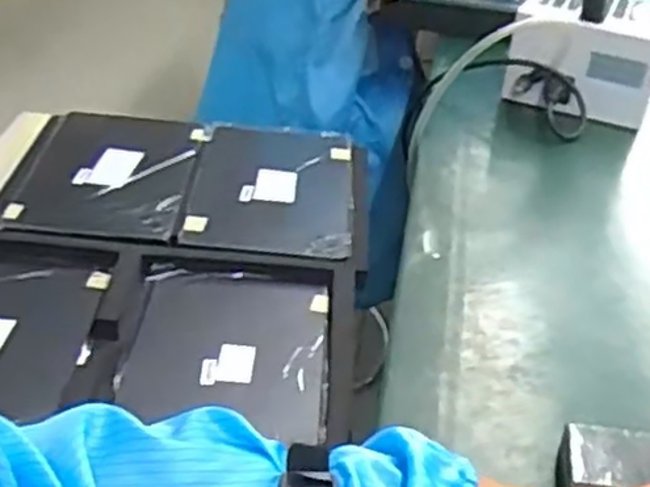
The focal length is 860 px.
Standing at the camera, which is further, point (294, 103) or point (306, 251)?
point (294, 103)

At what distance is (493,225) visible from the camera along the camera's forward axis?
30.10 inches

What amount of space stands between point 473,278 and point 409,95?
28.26 inches

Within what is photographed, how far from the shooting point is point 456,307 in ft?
2.134

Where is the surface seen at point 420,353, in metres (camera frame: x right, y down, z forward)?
(0.068, 0.078, 0.606)

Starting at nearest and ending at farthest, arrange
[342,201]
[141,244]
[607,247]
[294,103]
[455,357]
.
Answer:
[455,357] → [607,247] → [141,244] → [342,201] → [294,103]

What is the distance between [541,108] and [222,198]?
14.15 inches

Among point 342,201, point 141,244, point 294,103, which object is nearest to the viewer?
point 141,244

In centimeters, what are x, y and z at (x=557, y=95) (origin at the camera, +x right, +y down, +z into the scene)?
(24.4, -15.6, 90.6)

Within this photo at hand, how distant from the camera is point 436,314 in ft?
2.109

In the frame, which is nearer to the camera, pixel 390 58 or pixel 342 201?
pixel 342 201

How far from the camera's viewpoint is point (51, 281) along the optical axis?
781 mm

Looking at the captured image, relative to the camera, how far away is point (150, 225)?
844 millimetres

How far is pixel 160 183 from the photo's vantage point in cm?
91.2

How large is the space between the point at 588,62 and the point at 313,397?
0.465 m

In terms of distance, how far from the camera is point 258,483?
1.284 ft

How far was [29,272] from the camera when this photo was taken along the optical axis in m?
0.787

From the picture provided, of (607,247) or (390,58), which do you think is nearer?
(607,247)

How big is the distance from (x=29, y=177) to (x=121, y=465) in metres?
0.570

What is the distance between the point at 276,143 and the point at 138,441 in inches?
24.74

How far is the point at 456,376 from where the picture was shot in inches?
23.29

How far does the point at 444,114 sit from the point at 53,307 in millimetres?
447

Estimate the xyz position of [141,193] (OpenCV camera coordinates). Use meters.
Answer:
(-0.188, -0.051, 0.891)
